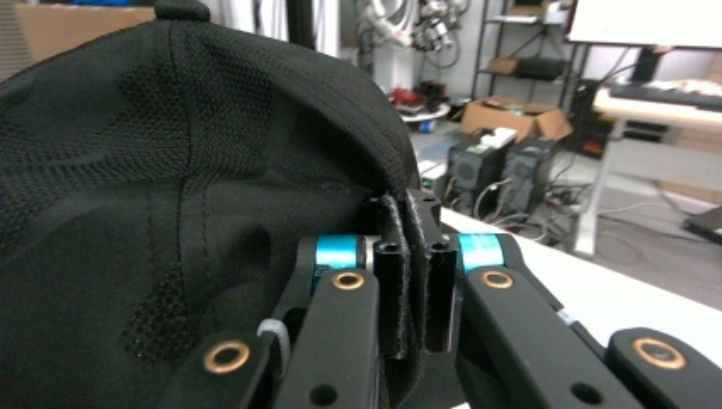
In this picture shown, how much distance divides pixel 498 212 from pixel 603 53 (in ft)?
5.469

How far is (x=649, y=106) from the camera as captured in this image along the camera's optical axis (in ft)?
3.780

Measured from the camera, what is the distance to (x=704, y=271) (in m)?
1.454

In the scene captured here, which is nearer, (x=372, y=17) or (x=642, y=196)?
(x=642, y=196)

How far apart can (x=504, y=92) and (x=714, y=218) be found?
1.699 metres

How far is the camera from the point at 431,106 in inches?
120.50

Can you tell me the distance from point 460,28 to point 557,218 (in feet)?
6.490

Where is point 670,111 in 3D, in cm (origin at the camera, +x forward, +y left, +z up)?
(110.0, -92.7, 27.7)

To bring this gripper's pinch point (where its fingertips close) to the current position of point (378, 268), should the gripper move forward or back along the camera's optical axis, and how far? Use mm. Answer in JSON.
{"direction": "back", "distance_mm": 26}

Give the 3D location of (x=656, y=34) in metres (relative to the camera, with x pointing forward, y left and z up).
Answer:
(1.311, -1.055, 0.603)

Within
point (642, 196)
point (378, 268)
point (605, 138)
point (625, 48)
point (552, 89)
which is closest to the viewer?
point (378, 268)

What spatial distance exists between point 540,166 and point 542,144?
0.536 ft

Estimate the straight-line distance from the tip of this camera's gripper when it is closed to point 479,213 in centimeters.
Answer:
165.4

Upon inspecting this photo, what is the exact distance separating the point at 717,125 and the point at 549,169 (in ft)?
2.451

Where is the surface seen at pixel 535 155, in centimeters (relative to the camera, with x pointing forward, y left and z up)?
(161.2, -76.4, 21.1)

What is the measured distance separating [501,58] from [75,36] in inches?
106.48

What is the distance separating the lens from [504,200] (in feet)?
5.641

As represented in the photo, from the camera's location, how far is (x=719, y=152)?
1.389 meters

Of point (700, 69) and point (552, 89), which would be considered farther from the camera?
point (552, 89)

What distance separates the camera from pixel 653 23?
130.7 cm

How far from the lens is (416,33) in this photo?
286.3 cm

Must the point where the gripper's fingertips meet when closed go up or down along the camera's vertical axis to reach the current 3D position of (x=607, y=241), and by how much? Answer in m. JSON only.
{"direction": "down", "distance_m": 0.159}

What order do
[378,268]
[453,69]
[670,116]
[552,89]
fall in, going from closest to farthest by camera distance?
[378,268], [670,116], [552,89], [453,69]

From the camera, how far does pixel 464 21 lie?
2998 millimetres

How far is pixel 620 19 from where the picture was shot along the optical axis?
4.453ft

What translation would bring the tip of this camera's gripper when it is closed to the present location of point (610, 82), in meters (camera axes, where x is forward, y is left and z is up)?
(1.295, -0.949, 0.472)

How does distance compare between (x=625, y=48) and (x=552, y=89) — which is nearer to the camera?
(x=625, y=48)
